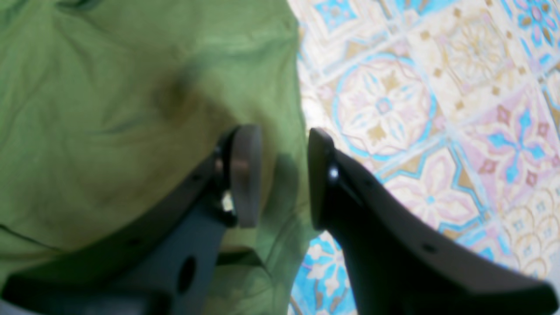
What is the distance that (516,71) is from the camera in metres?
0.201

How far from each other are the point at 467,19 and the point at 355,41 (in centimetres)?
9.7

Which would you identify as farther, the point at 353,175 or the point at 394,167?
the point at 394,167

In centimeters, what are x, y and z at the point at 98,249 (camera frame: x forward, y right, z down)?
(5.4, -4.2, 2.1)

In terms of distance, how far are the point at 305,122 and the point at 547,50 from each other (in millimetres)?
219

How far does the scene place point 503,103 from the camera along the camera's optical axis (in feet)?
0.661

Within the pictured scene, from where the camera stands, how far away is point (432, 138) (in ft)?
0.657

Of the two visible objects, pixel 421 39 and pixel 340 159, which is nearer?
pixel 340 159

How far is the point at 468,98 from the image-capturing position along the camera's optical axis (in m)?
0.200

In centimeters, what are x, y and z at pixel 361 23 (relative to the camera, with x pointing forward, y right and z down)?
(19.5, 6.7, -11.0)

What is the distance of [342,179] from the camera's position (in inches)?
3.30

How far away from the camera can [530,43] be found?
0.200 meters

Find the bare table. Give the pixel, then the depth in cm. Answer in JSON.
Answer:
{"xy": [415, 109], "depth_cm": 19.9}

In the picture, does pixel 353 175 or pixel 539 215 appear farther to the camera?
pixel 539 215

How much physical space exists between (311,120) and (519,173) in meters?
0.186

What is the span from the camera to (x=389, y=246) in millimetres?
60

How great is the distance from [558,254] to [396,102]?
0.201m

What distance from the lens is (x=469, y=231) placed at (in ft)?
0.670
